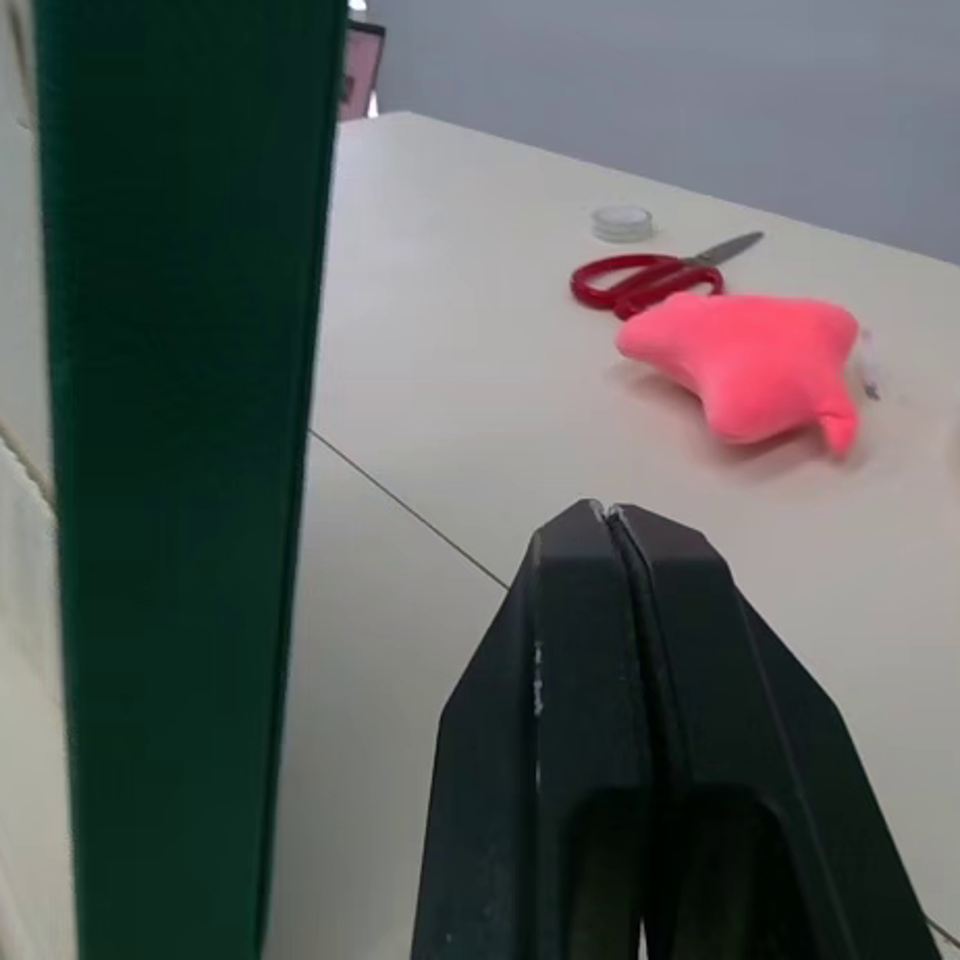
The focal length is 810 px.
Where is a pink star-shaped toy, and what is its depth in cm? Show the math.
Position in the image: (763, 358)
Edges: (638, 361), (841, 378)
Size in the image = sqrt((841 - 638)^2 + (378 - 361)^2) = 204 px
Physical size ≈ 9.1 cm
Depth = focal length * physical size / size in the image = 810 * 9.1 / 204 = 36.1 cm
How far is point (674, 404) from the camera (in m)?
0.377
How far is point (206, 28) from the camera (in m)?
0.076
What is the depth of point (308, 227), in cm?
8.9
